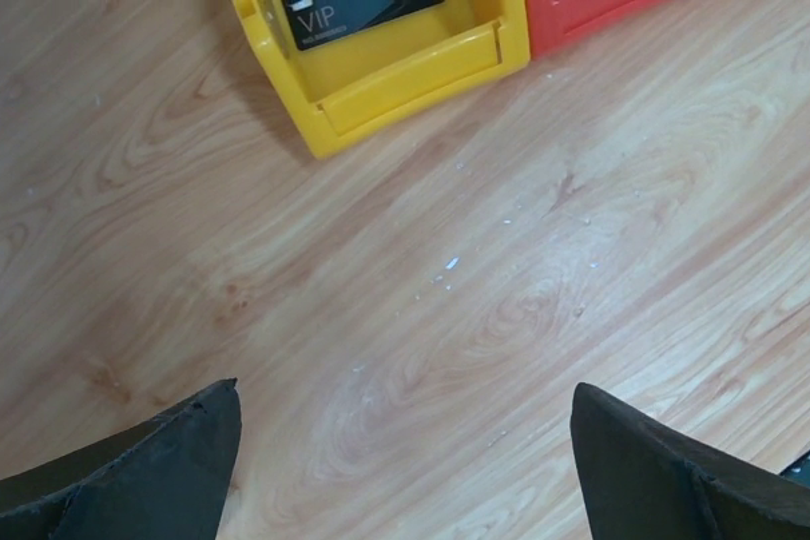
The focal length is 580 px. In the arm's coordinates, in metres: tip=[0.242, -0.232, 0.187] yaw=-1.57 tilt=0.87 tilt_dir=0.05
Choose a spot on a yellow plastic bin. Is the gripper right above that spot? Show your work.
Yellow plastic bin: at (354, 99)
Spot straight below the gripper: (420, 351)
Gap right in the image ≈ -0.033 m
Gap up in the image ≈ 0.123 m
Image right, in the arm's axes = (cos(yaw), sin(yaw)) = (cos(-1.57), sin(-1.57)) = (0.001, -1.000)
Image up, in the arm's axes = (-sin(yaw), cos(yaw)) = (1.000, 0.001)
Move = gap right * image right + gap up * image up = -0.033 * (0.001, -1.000) + 0.123 * (1.000, 0.001) = (0.123, 0.033) m
Target = tip + move = (0.242, -0.232) + (0.123, 0.033) = (0.365, -0.199) m
Length of the move = sqrt(0.123^2 + 0.033^2) = 0.127 m
Lined up (within 0.02 m)? 0.127 >= 0.02, so no
